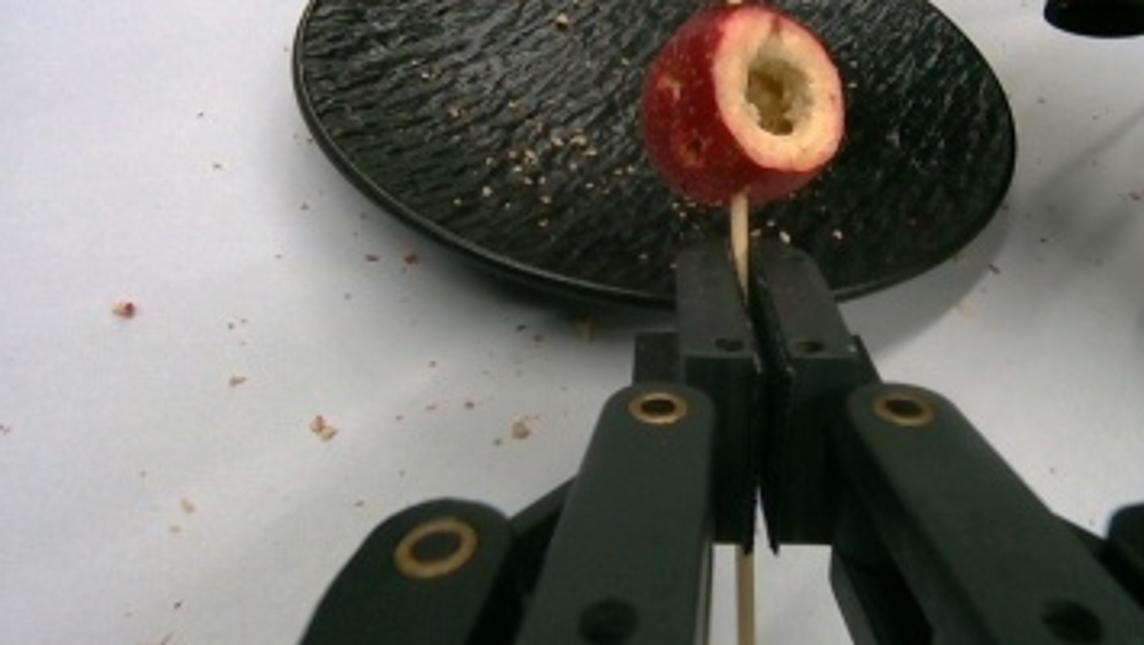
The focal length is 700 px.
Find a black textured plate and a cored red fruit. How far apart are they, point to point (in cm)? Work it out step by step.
Black textured plate: at (484, 30), depth ~ 22.2 cm
Cored red fruit: at (739, 111), depth ~ 8.8 cm
Offset in the image plane ~ 8.6 cm
Depth offset = 22.2 - 8.8 = 13.4 cm
Total distance = sqrt(offset in the image plane**2 + depth offset**2) = sqrt(8.6**2 + 13.4**2) = 15.9 cm
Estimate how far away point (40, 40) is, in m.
0.206
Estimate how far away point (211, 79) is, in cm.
20.4
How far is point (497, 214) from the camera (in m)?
0.159
